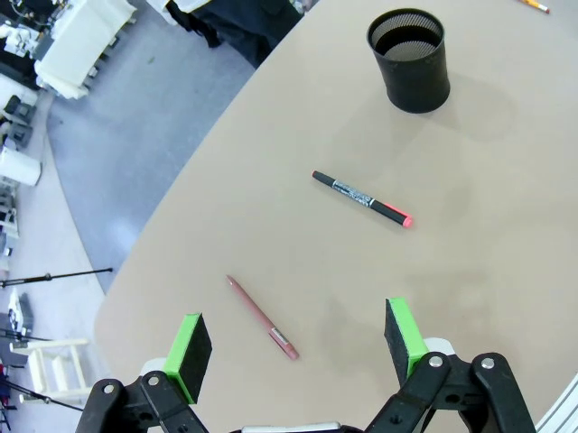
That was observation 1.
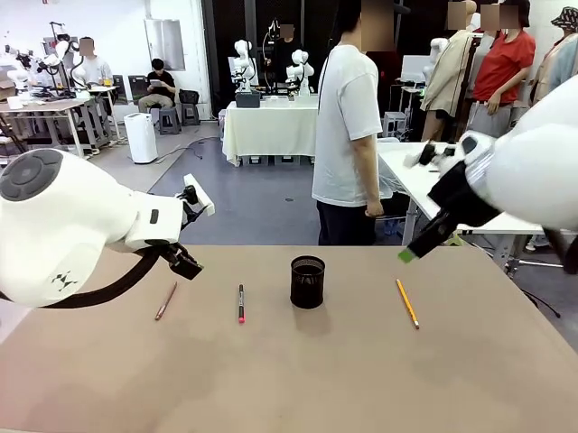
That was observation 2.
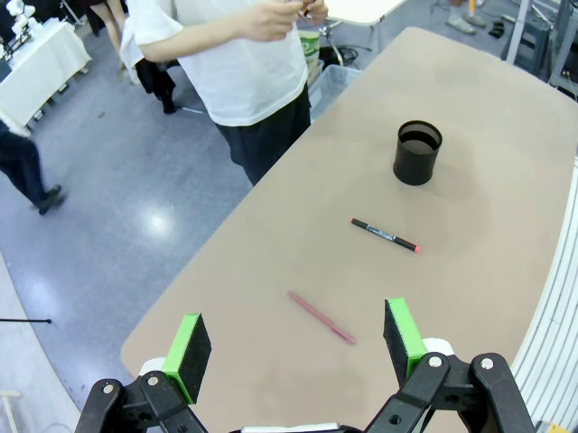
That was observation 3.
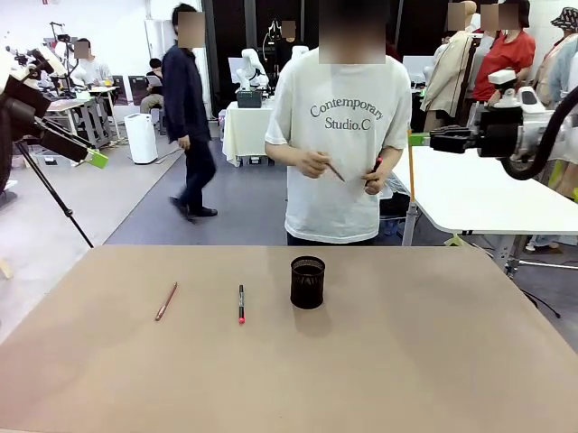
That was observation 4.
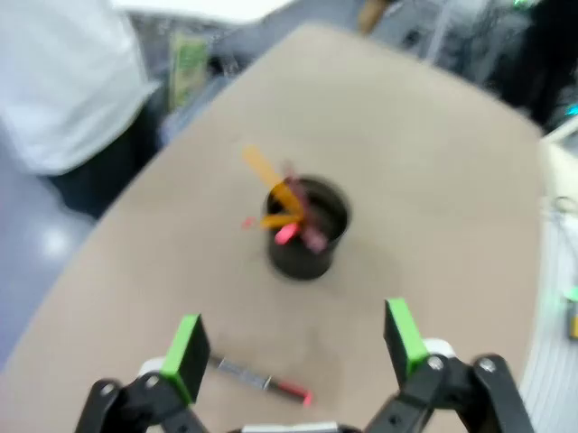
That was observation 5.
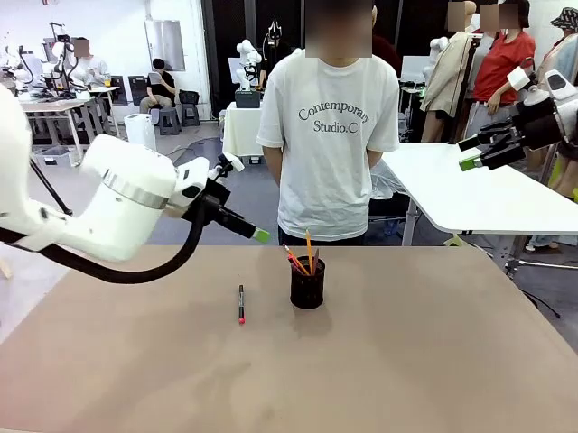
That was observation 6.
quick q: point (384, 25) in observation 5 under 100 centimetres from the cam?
no
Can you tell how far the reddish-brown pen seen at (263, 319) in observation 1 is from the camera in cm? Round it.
39 centimetres
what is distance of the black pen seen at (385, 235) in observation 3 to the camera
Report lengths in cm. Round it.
57 centimetres
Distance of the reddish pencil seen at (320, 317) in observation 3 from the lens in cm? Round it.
53 centimetres
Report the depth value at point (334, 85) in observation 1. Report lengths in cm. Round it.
42 centimetres
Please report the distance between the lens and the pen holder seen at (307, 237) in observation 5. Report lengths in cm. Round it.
29 centimetres
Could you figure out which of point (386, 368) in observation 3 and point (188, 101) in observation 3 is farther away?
point (188, 101) in observation 3
